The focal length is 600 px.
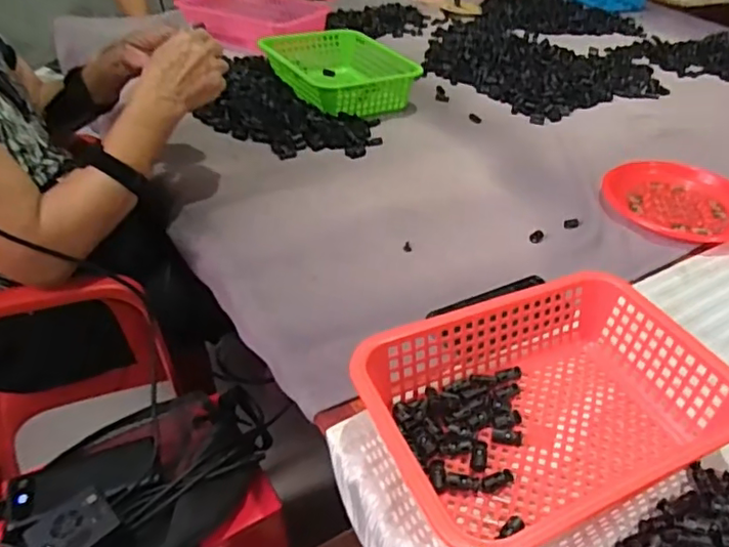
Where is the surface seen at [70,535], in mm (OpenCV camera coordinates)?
(-286, 260, 652)

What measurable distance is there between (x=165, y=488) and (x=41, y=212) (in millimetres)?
329

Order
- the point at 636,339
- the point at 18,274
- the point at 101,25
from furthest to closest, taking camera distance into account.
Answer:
the point at 101,25, the point at 18,274, the point at 636,339

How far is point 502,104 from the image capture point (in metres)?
1.106

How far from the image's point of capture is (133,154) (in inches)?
28.78

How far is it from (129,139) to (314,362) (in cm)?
33.6

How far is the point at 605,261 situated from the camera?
72.5 cm

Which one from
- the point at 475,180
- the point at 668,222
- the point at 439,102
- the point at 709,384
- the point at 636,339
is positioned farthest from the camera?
the point at 439,102

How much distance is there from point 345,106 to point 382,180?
224 millimetres

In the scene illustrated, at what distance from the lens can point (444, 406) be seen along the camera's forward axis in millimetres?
543

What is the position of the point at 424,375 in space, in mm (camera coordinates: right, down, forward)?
(59, 94, 558)

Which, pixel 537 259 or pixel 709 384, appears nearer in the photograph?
pixel 709 384

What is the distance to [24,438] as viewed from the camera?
0.870 meters

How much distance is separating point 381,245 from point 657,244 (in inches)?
14.22

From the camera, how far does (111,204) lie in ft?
2.341

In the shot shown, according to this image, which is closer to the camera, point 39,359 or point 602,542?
point 602,542

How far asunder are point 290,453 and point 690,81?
1.160 meters

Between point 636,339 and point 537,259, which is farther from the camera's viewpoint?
point 537,259

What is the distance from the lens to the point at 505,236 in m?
0.780

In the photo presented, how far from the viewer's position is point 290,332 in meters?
0.656

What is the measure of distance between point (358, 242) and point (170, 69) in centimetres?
29.5

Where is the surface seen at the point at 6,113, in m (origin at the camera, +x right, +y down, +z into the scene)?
(-0.400, -0.184, 0.756)

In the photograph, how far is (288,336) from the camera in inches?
25.69
